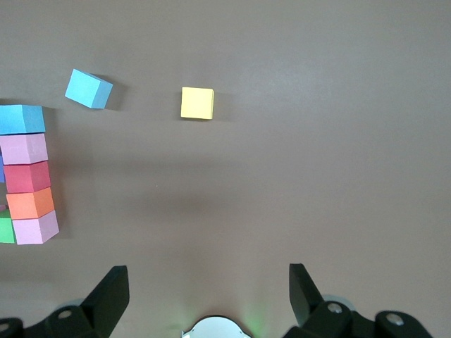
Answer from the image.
### In the image, which direction should the yellow block at pixel 196,98 be nudged to increase its distance from the purple block at pixel 21,149, left or right?
right

### Quick one: tapping the pink block at pixel 38,230 to move it farther from the yellow block at pixel 196,98. left or right side, as seen in the image?
right

### If this photo were rotated 90 degrees clockwise, would the purple block at pixel 21,149 end up below or above the blue block at pixel 89,91?
above

